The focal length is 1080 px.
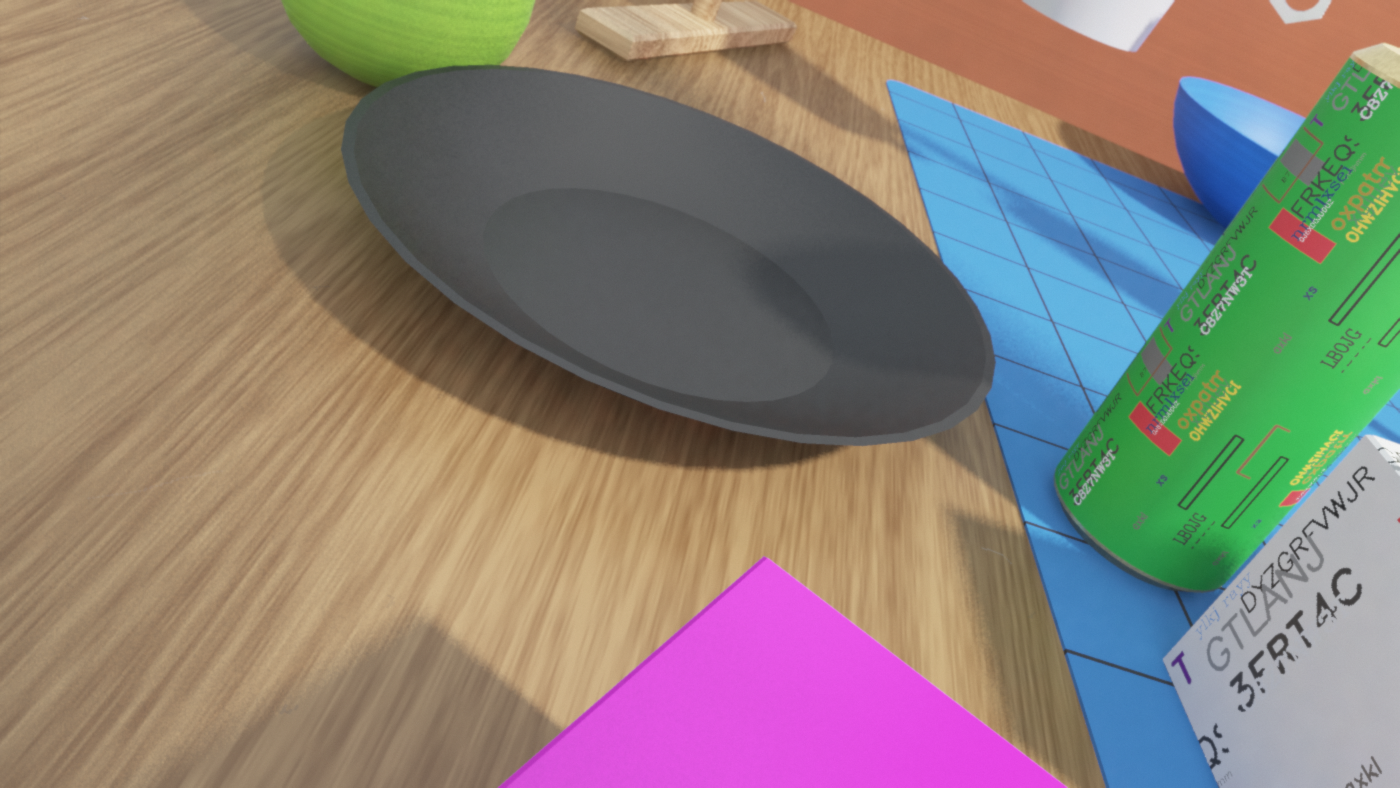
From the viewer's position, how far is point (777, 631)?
13.6 centimetres

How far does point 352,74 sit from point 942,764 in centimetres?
29.2

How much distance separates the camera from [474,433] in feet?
0.768

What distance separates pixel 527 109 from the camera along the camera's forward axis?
1.123 feet

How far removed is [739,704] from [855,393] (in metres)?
0.175

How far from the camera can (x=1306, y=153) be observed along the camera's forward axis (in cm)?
23.9

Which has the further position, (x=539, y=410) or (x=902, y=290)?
(x=902, y=290)

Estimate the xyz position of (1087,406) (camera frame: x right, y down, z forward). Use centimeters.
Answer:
(12.9, 0.4, 35.7)

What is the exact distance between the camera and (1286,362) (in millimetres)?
244

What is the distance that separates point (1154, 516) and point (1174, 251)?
317 mm

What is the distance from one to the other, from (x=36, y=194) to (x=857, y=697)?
221mm

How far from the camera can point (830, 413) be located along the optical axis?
10.84 inches

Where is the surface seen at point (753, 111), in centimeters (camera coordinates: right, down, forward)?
(2.4, -12.6, 48.0)

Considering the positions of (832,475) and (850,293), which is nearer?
(832,475)

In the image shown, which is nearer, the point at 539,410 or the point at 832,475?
the point at 539,410

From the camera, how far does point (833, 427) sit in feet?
0.836

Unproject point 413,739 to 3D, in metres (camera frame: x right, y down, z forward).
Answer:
(-0.045, 0.054, 0.169)

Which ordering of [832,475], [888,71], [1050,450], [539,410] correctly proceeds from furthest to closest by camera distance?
[888,71]
[1050,450]
[832,475]
[539,410]

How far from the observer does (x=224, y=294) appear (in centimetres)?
24.1

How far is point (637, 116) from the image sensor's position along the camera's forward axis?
1.201 feet

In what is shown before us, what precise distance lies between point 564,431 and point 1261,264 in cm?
16.3

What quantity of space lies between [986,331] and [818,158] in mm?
171

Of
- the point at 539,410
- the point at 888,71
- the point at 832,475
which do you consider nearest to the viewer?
the point at 539,410
